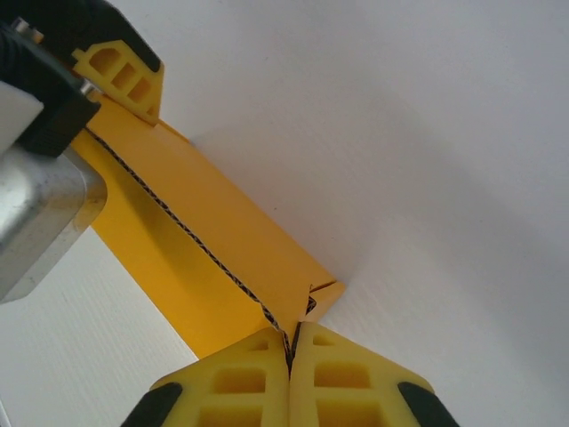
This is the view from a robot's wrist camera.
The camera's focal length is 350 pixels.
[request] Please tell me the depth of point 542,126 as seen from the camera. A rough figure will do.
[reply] 0.19 m.
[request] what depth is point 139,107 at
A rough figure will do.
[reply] 0.16 m.
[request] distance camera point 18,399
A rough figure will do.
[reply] 0.25 m.
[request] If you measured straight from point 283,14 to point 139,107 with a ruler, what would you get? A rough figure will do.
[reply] 0.14 m.
